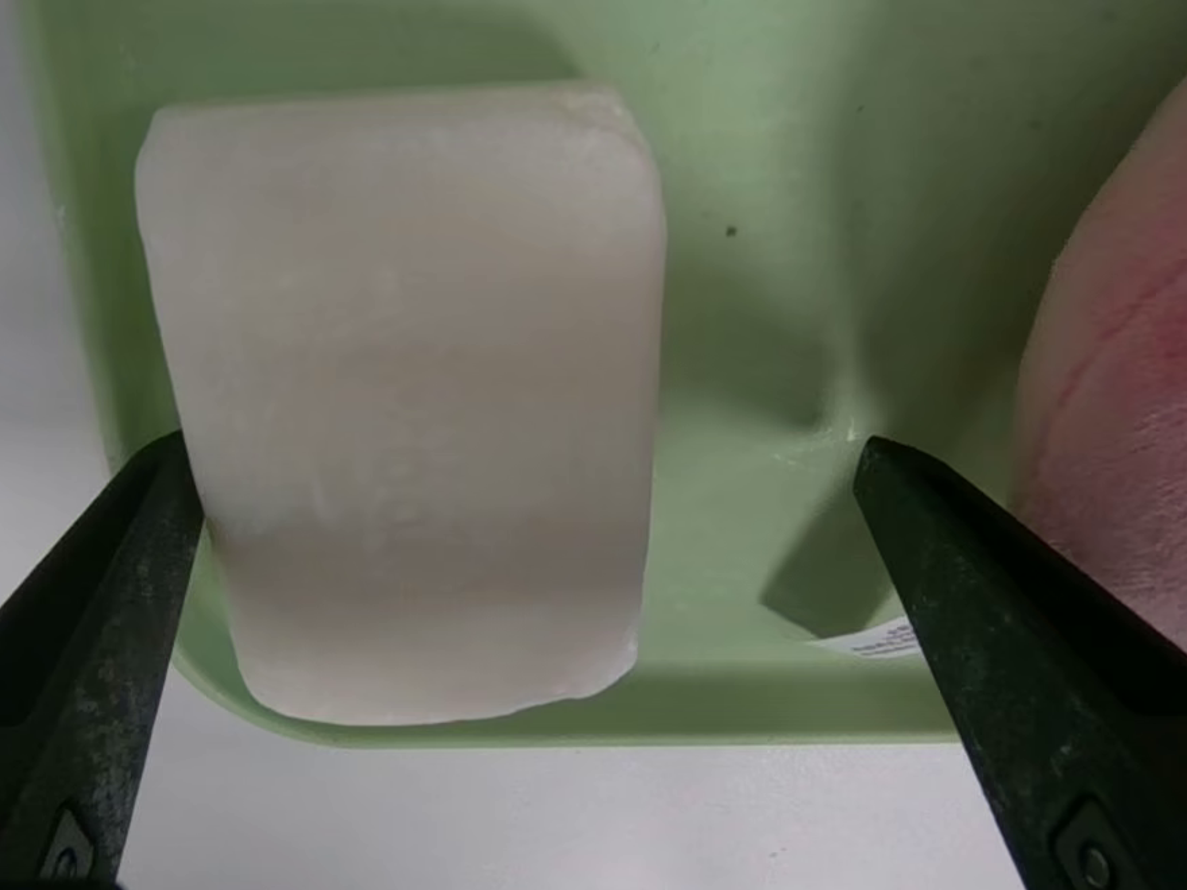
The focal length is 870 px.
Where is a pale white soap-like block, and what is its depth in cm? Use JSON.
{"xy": [402, 240], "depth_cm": 9.7}
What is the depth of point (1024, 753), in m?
0.086
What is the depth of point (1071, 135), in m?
0.120
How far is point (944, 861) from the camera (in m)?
0.195
